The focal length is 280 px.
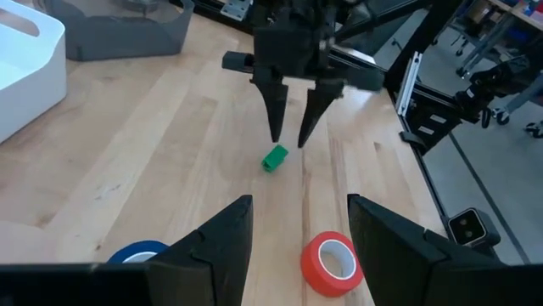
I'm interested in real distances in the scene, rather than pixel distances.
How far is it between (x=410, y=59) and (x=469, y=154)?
2548 millimetres

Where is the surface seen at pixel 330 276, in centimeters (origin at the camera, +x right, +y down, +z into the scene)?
(5.4, 11.4, 25.9)

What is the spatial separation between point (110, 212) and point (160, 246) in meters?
0.069

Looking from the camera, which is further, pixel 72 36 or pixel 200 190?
pixel 72 36

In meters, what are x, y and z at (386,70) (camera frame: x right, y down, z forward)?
(0.289, -0.219, 0.702)

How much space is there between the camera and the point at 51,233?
22.5 centimetres

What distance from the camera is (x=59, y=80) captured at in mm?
299

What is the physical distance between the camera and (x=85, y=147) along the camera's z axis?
0.949 ft

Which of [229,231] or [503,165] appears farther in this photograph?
[503,165]

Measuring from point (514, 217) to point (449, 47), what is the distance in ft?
11.553

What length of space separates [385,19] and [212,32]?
1.214 ft

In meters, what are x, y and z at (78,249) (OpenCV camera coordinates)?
(-0.161, 0.077, 0.225)

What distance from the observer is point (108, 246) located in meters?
0.234

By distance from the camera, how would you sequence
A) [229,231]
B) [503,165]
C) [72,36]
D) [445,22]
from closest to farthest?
[229,231] < [72,36] < [445,22] < [503,165]

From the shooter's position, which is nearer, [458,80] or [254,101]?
[254,101]

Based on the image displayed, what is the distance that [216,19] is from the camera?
60.8 centimetres

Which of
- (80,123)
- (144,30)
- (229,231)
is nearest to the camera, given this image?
(229,231)

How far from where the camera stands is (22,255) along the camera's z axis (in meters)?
0.209

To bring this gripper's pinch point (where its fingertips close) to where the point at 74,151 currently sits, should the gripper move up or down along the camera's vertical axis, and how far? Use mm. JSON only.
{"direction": "up", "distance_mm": 23}

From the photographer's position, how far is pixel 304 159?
399mm

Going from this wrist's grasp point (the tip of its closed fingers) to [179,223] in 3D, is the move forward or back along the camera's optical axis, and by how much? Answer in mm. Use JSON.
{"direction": "forward", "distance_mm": 161}

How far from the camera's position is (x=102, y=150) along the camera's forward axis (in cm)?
29.4

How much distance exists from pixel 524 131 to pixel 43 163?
192.89 inches

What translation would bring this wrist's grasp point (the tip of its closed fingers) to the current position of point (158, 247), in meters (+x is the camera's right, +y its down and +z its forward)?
(-0.105, 0.056, 0.115)

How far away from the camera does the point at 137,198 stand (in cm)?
27.2

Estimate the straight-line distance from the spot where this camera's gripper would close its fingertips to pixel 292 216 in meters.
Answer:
0.220

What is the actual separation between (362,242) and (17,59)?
0.419 meters
